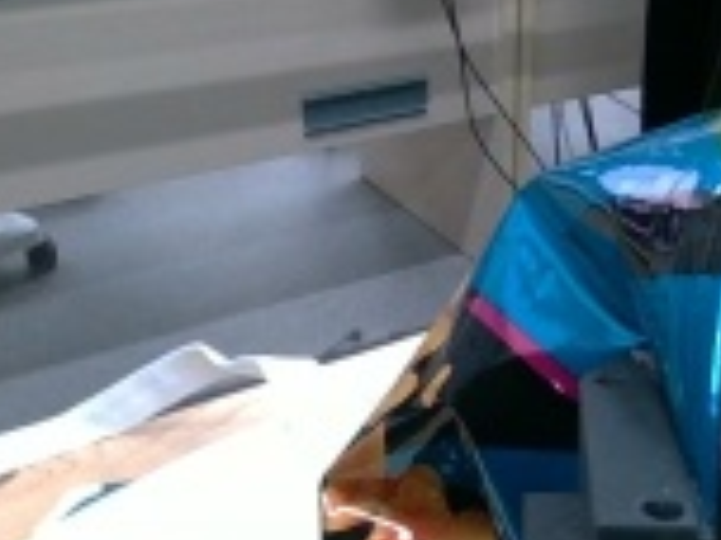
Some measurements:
distance from the spot at pixel [590, 286] to the spot at pixel [543, 163]? Use feet. No need to be exact. Don't use digits. six feet
Estimate the distance between the camera and the spot at pixel [206, 229]. Use feet. No need to be exact. Don't use digits. seven feet
Is the spot at pixel [557, 139] farther from the camera than the spot at pixel [343, 206]? True or false? false
Compare the depth of the spot at pixel [713, 248] and the spot at pixel [590, 286]. Which is farther? the spot at pixel [590, 286]
Estimate the camera's range to the spot at pixel [97, 225]. Use feet. No need to be exact. Don't use digits. seven feet
distance from the spot at pixel [557, 139] to the spot at pixel [97, 225]? Use feet. No need to be exact. Don't use digits. three feet
What depth would a depth sensor at the camera report for the spot at pixel [543, 163]? Use feet. No need to be exact. Don't use digits. six feet
Kindly provide the distance between the spot at pixel [206, 229] and the spot at pixel [343, 206]. Use feet. No need to be exact. Don't use digits. one foot
